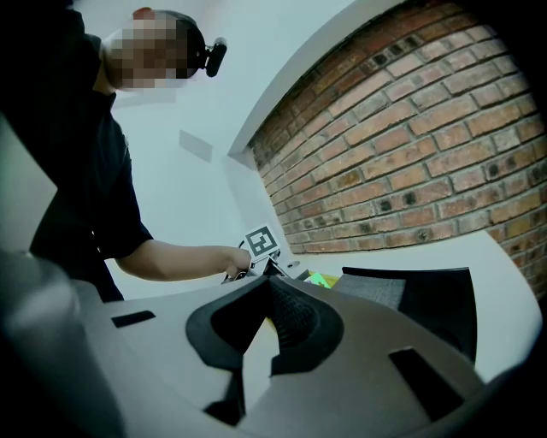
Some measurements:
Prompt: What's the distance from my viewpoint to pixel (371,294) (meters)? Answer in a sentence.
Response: It's about 0.172 m away.

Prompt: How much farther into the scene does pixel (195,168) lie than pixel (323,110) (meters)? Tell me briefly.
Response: 0.335 m behind.

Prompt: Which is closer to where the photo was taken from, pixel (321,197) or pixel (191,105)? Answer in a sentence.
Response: I'd say pixel (321,197).

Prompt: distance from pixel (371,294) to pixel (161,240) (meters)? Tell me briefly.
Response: Around 0.832 m.

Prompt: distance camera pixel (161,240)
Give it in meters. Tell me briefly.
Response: Somewhere near 0.545 m.

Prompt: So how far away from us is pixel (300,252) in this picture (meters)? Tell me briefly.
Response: About 0.674 m from the camera.

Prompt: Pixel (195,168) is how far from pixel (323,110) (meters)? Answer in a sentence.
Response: I get 0.742 m.

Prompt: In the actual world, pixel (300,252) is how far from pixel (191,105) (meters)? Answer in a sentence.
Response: The distance is about 1.164 m.

